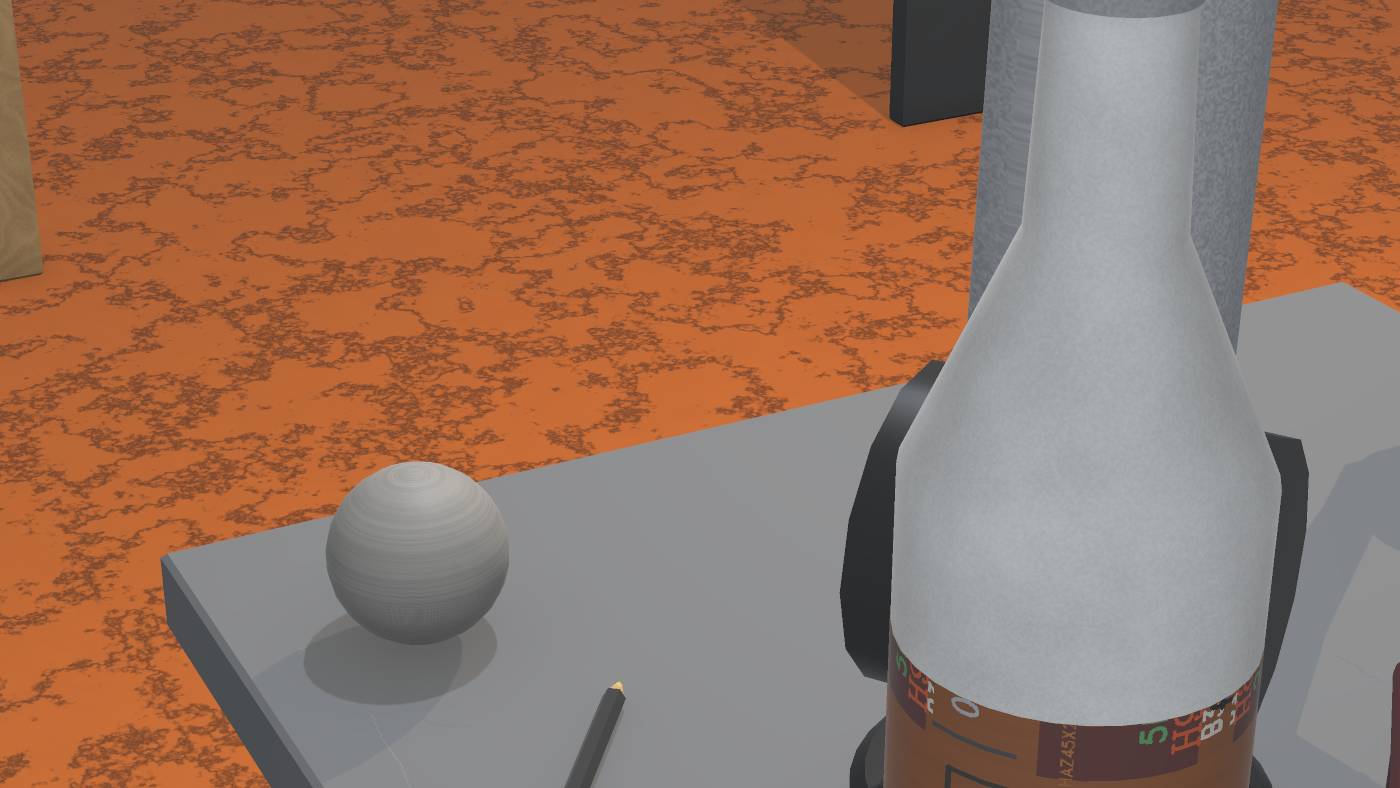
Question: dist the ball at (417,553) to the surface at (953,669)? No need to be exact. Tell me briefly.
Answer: About 0.30m apart.

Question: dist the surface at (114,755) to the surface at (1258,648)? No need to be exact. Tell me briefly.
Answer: About 1.68m apart.

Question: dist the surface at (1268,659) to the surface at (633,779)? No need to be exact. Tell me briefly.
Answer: About 0.19m apart.

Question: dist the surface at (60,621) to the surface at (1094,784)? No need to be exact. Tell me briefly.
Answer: About 1.87m apart.

